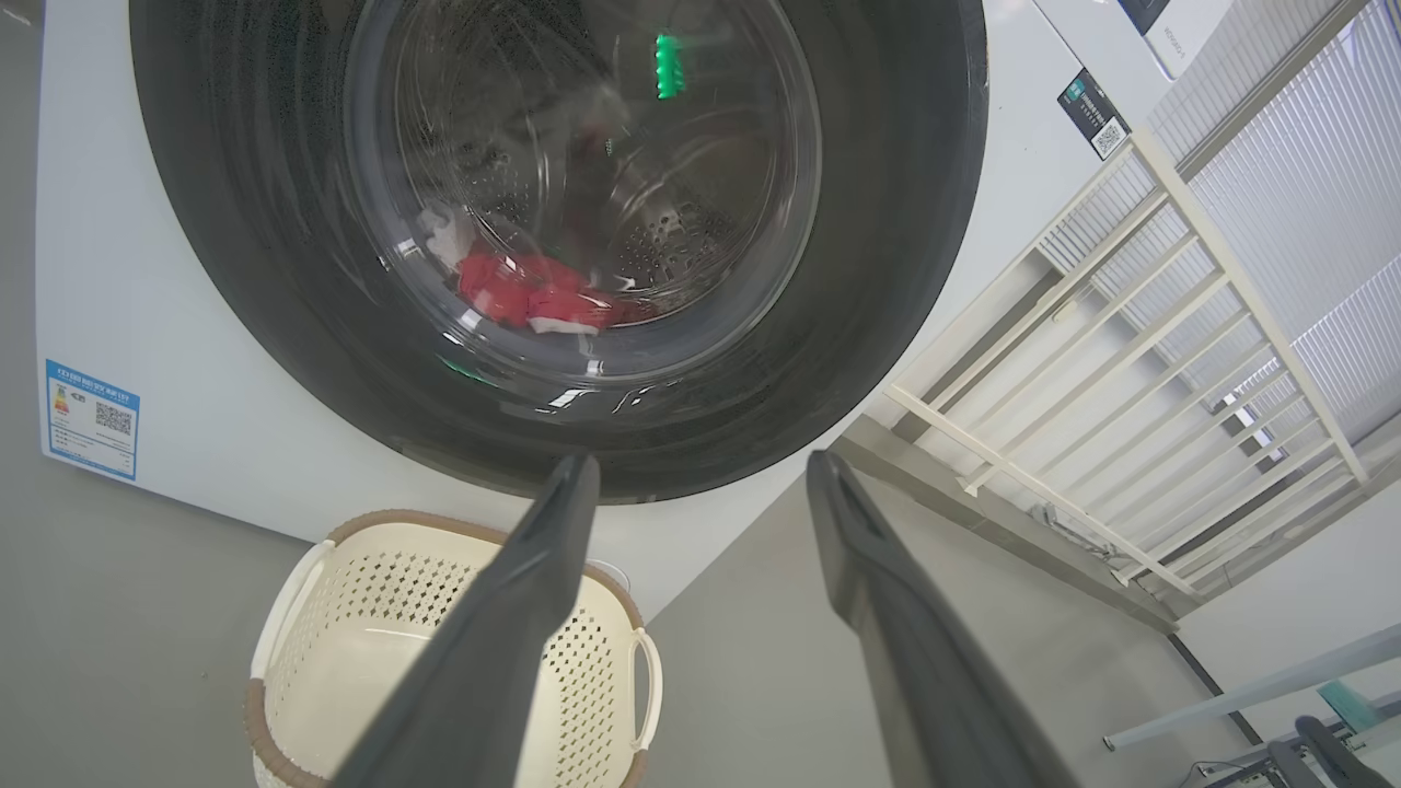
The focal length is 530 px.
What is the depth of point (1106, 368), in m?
1.614
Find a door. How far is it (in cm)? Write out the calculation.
Position in the image: (275, 219)
Endpoints: (195, 252), (958, 252)
Size in pixels = 958 - 195 = 763 px
True size: about 48.5 cm
Depth = focal length * true size / size in pixels = 530 * 48.5 / 763 = 33.7 cm
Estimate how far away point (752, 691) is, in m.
0.752
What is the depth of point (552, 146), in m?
0.402
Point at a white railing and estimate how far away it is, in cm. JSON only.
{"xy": [1180, 310], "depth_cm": 144.7}
